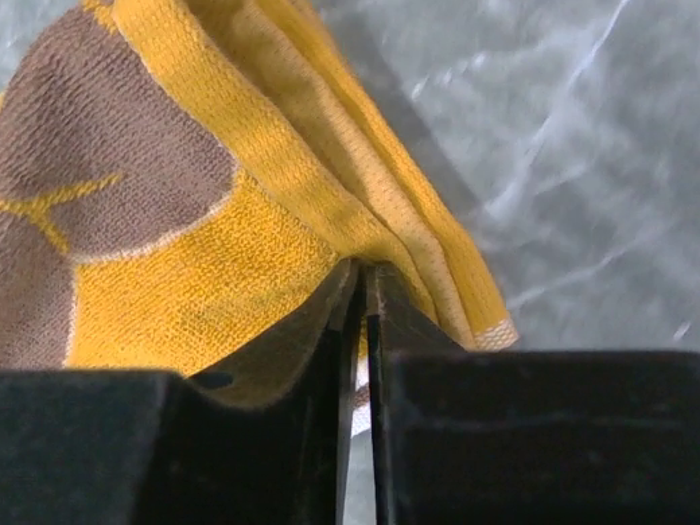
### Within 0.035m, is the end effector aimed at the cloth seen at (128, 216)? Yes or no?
no

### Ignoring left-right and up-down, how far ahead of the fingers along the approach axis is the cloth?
0.009m

